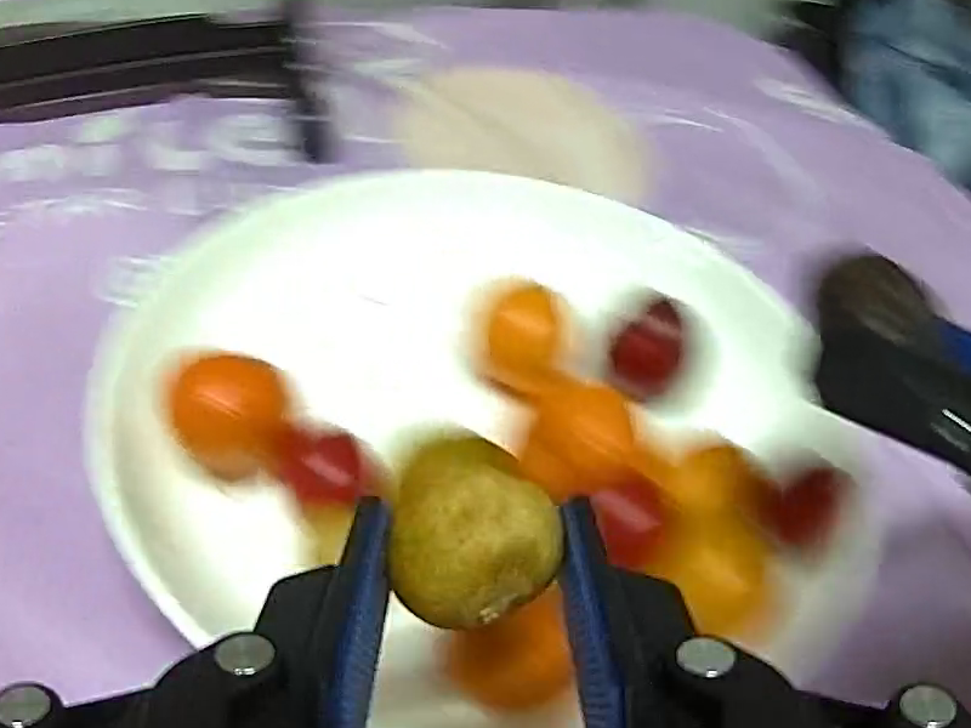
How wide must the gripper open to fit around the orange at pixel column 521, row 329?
Roughly 1.2 inches
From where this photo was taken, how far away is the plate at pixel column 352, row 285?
Roughly 12.0 inches
